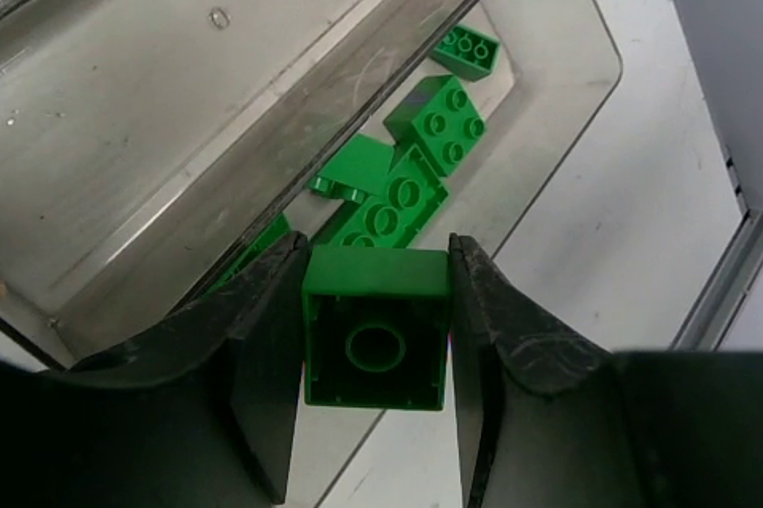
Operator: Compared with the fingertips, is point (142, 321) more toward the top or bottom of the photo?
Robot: Bottom
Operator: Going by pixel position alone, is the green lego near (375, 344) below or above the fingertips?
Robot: Below
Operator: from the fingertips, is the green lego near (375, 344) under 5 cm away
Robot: Yes
